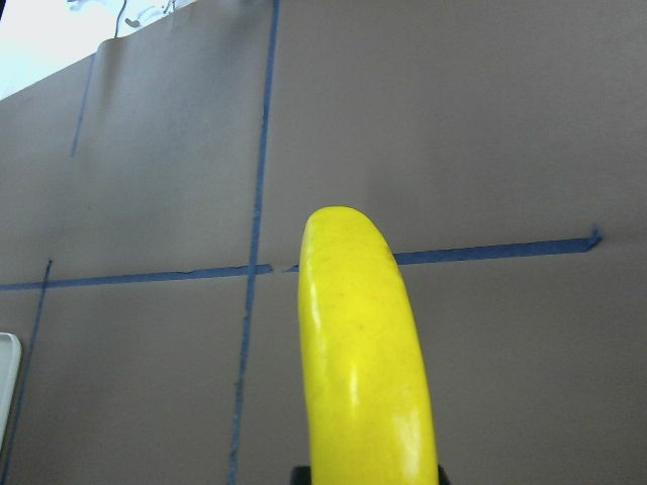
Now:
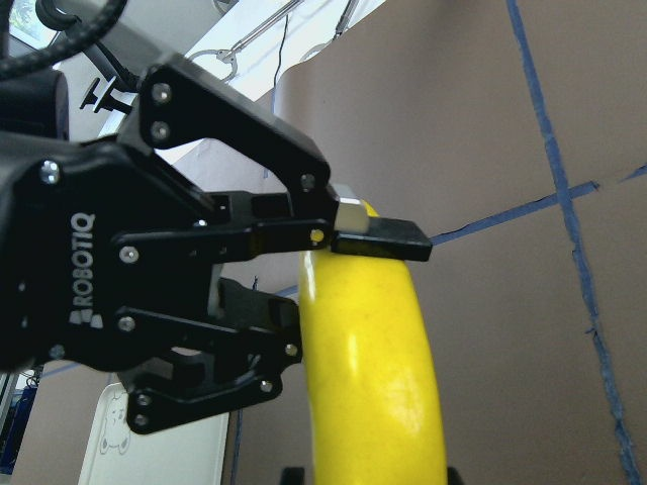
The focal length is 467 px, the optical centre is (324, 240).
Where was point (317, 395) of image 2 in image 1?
moved
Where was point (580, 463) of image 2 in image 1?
out of view
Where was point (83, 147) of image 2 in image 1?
out of view
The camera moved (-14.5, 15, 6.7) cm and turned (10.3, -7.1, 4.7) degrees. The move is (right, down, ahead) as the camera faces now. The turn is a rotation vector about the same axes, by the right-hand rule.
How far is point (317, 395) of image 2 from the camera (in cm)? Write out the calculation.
Match in image 1: it moved, so can't triangulate
Depth by eye: about 13.4 cm
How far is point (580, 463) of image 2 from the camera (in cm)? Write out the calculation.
Match in image 1: out of view, so can't triangulate
Depth by eye: about 30.1 cm
